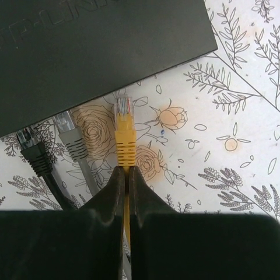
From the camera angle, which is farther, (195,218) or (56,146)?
(56,146)

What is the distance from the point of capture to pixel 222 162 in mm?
168

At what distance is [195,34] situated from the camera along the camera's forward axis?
123 mm

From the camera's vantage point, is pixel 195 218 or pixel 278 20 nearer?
pixel 195 218

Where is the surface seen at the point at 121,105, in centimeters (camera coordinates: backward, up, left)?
(-13.2, 2.0, 1.1)

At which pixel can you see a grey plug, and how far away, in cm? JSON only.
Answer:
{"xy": [63, 125], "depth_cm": 14.6}

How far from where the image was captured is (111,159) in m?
0.17

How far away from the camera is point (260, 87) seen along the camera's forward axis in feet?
0.52

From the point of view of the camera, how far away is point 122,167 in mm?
138

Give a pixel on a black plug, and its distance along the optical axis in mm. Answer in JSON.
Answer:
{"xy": [28, 140], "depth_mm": 149}

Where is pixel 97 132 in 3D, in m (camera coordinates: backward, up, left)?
(-0.162, 0.006, 0.030)

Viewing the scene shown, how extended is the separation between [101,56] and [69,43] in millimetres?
18

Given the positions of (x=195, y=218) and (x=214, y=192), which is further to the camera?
(x=214, y=192)

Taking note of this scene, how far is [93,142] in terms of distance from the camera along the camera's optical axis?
0.16 metres

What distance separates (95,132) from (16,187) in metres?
0.07

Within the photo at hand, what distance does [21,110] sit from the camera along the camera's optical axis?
0.13 meters

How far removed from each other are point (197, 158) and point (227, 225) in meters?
0.14

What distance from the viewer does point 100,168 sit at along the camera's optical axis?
16.7cm
